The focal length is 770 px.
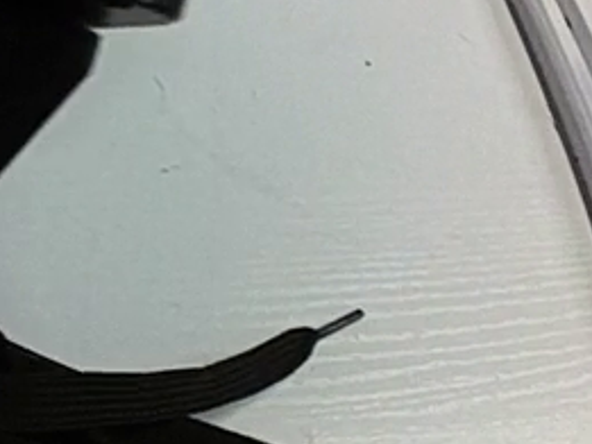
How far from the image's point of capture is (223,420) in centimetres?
20.3

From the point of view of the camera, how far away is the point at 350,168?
25.6cm

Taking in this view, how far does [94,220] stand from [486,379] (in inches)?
5.01

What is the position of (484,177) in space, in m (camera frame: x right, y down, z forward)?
(0.066, -0.014, 0.265)

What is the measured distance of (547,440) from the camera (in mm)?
217

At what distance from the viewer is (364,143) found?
0.865 feet

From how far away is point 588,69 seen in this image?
0.955 ft

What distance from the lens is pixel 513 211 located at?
0.851ft

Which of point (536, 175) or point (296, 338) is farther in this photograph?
point (536, 175)

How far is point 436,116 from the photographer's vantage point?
277mm

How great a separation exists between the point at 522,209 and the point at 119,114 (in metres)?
0.14

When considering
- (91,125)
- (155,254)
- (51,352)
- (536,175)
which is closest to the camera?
(51,352)

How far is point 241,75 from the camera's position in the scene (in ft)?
0.89

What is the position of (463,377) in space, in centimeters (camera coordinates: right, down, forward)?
(5.0, 4.6, 22.3)

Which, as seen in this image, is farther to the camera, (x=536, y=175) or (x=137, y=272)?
(x=536, y=175)

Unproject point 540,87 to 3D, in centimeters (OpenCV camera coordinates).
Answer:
(9.9, -5.1, 29.8)

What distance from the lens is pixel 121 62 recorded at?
0.26 meters

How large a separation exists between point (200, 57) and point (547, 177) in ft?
0.44

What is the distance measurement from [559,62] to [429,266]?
11.1cm

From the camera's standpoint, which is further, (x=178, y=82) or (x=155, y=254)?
(x=178, y=82)

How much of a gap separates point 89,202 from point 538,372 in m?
0.15

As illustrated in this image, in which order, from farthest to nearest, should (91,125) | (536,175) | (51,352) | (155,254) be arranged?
(536,175) > (91,125) > (155,254) > (51,352)

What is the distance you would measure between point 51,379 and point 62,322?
1.73 inches
